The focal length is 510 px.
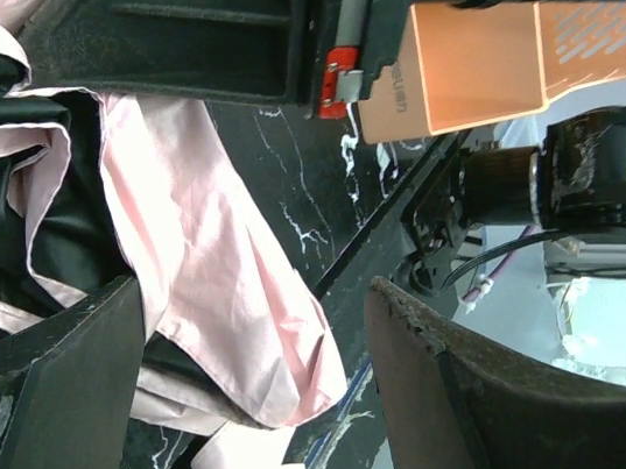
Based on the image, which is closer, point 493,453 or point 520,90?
point 493,453

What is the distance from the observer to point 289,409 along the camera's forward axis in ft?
0.57

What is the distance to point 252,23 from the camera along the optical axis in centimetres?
13.1

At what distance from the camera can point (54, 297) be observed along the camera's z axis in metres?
0.14

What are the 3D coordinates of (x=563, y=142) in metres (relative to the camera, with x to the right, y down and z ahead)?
(0.171, -0.063, 0.362)

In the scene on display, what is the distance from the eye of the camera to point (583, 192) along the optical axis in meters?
0.34

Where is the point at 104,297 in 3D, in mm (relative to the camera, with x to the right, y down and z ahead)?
(-52, 16, 121)

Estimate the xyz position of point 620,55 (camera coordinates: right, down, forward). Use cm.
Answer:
(28.5, -16.7, 49.3)

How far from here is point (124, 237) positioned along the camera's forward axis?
0.14m

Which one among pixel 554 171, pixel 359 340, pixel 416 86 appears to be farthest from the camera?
pixel 554 171

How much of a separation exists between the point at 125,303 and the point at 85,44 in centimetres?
7.0

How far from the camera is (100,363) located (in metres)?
0.11

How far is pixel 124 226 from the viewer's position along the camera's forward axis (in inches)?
5.56

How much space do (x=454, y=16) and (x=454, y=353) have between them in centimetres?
27.3

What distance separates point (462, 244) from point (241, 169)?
258 mm

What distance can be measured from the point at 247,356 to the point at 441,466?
0.288 ft

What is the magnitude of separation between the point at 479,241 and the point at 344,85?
0.35 meters

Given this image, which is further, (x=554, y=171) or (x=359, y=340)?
(x=554, y=171)

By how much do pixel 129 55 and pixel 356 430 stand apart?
0.814 feet

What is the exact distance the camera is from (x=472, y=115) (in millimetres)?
311

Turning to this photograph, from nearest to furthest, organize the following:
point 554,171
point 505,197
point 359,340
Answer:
point 359,340
point 554,171
point 505,197

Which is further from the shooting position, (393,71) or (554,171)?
(554,171)

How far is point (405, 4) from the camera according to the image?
12.2cm
